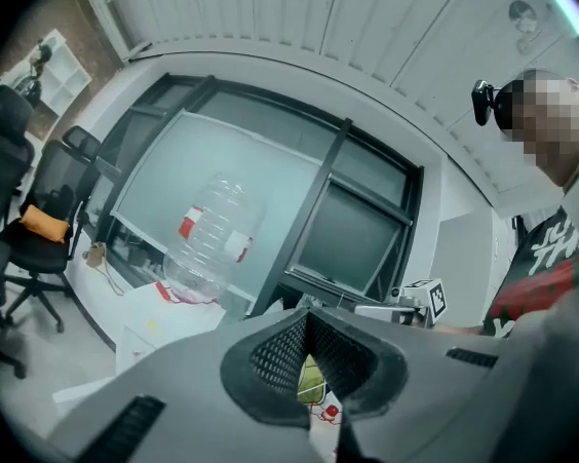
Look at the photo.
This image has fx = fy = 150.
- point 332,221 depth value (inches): 45
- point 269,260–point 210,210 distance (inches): 27
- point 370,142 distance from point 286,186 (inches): 37
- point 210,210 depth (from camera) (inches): 17
